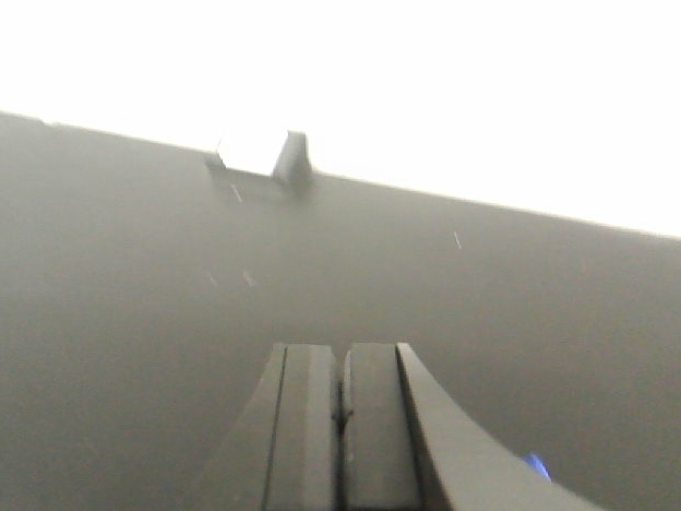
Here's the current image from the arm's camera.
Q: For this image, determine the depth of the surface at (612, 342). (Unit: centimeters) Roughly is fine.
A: 60cm.
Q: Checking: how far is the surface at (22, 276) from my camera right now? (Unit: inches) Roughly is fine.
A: 28in.
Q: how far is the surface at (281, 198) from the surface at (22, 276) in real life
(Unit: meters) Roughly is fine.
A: 0.38m.
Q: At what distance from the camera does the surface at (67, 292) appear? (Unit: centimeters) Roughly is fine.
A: 67cm.
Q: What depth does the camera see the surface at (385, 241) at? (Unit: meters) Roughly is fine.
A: 0.78m.
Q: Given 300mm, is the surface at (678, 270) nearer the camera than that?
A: Nope.
